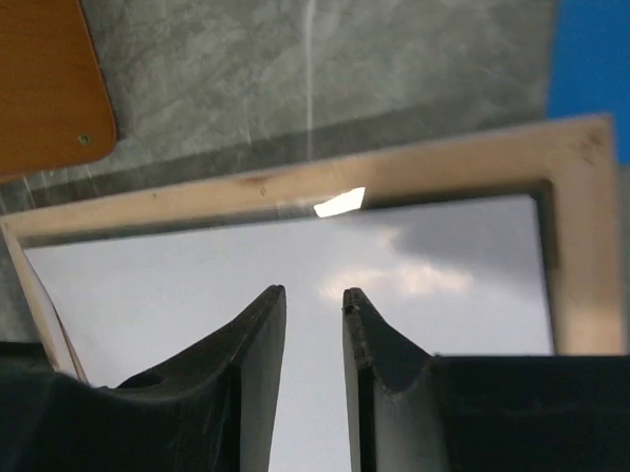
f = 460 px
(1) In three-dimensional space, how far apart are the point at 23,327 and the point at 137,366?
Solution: 0.15 m
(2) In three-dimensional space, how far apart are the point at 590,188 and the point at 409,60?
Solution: 0.07 m
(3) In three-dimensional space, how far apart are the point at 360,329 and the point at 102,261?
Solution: 0.20 m
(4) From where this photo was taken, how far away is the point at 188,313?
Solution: 0.24 m
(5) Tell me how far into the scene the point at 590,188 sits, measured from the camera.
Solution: 0.13 m
